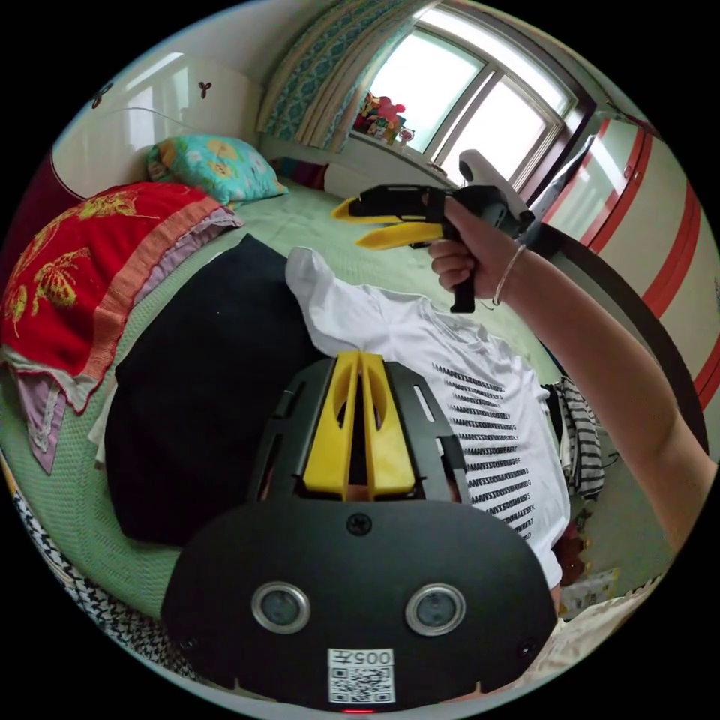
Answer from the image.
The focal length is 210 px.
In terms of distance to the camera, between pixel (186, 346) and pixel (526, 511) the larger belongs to pixel (526, 511).
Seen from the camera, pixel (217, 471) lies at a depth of 14.5 cm.
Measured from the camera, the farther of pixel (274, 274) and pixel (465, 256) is pixel (274, 274).
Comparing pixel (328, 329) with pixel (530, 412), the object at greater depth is pixel (530, 412).
